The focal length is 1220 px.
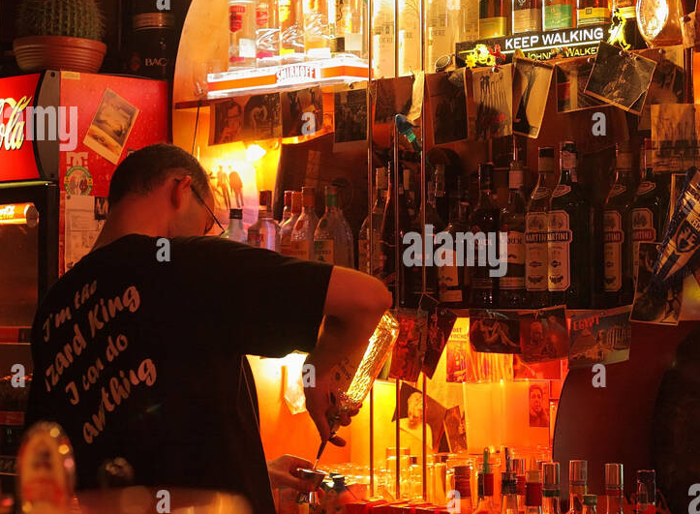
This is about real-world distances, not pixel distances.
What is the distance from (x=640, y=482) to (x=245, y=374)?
95 centimetres

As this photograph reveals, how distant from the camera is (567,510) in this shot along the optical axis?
2931 mm

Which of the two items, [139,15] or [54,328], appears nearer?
[54,328]

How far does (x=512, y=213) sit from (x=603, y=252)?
31cm

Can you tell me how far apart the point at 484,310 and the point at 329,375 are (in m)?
0.54

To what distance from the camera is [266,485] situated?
2685 millimetres

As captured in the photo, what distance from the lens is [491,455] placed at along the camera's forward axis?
334 centimetres

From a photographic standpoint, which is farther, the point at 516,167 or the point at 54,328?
the point at 516,167

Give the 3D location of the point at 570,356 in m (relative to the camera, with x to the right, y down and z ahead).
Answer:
(0.54, 0.25, 2.96)

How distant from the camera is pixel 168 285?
8.21 feet

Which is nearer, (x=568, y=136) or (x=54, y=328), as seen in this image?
(x=54, y=328)

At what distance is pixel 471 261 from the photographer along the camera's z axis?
10.6ft

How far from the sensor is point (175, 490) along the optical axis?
249cm

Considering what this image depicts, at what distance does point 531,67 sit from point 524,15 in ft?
1.19

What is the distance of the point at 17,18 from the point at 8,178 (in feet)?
2.50

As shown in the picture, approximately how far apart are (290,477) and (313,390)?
404mm

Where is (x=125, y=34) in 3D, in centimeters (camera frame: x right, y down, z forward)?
(-78, -78, 437)

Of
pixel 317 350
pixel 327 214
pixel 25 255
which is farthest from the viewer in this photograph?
pixel 25 255

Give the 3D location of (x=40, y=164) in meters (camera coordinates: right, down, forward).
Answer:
(-0.98, -0.29, 3.97)

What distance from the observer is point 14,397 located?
4.33m

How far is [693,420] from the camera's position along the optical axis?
9.63 feet

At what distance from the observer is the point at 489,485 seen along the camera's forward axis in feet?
9.83

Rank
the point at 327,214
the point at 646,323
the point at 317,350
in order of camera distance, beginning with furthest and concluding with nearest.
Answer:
the point at 327,214 → the point at 646,323 → the point at 317,350
